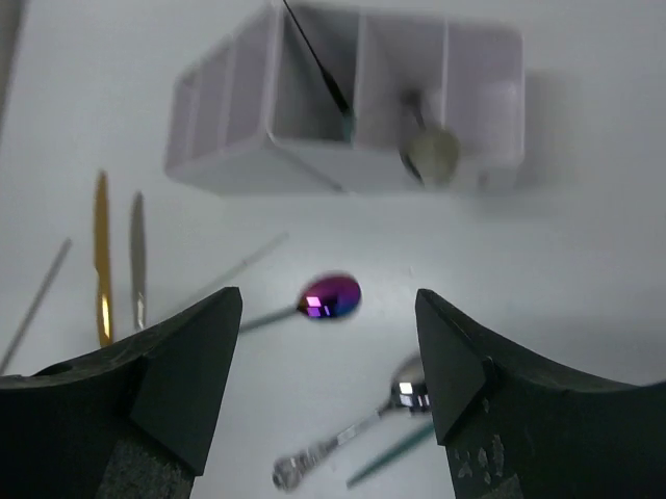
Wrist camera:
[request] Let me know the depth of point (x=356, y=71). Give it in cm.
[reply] 24.8 cm
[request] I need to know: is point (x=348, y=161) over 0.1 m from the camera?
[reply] yes
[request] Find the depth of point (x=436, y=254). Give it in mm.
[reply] 332 mm
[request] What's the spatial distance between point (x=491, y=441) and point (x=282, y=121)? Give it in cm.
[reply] 21.8 cm
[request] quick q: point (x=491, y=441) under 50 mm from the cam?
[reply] no
